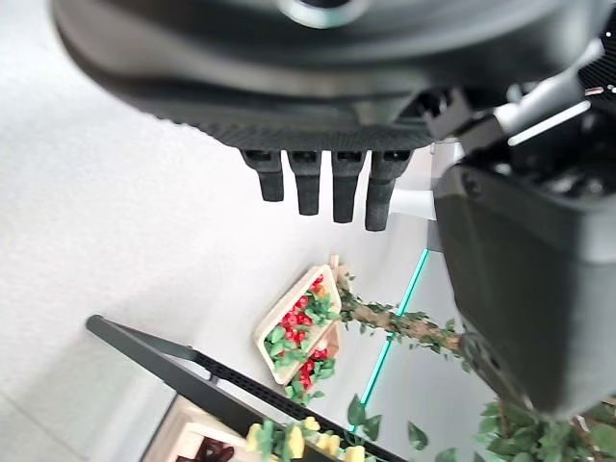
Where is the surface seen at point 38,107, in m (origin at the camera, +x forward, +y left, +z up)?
(0.444, 0.439, 0.205)

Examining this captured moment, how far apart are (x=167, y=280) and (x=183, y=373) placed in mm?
309

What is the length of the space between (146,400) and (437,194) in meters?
0.87

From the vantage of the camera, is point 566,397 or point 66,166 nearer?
point 566,397

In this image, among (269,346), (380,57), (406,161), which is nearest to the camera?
(380,57)

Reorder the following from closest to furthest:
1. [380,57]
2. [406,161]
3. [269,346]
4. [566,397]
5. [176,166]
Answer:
[380,57] → [566,397] → [406,161] → [176,166] → [269,346]

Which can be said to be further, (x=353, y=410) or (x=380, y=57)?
(x=353, y=410)

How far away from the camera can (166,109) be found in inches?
2.50

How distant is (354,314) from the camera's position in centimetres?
137.6

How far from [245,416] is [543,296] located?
0.41 metres

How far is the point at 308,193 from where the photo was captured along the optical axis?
15.8 centimetres

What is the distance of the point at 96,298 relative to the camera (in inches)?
22.36

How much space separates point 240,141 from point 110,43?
0.04m

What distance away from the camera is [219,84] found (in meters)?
0.06

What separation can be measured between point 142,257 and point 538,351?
0.71 m

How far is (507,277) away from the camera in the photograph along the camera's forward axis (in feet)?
0.23

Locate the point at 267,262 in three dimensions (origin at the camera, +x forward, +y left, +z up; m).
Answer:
(1.001, 0.194, -0.074)

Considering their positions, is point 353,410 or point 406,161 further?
point 353,410

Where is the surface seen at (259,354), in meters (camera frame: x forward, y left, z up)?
(1.056, 0.233, -0.413)

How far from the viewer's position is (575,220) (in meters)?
0.05

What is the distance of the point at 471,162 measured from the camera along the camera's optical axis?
0.06 metres

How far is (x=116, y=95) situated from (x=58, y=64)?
59.8cm

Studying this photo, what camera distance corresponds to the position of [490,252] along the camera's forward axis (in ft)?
0.23
